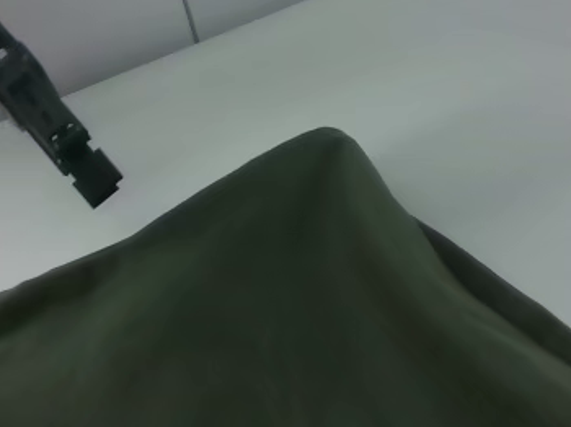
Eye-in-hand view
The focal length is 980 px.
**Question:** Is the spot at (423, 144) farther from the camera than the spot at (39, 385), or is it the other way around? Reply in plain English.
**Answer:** My answer is the spot at (423, 144).

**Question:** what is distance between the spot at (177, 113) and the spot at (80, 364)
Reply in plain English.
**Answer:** They're about 30.5 cm apart.

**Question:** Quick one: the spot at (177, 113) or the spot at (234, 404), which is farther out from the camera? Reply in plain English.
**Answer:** The spot at (177, 113) lies farther out.

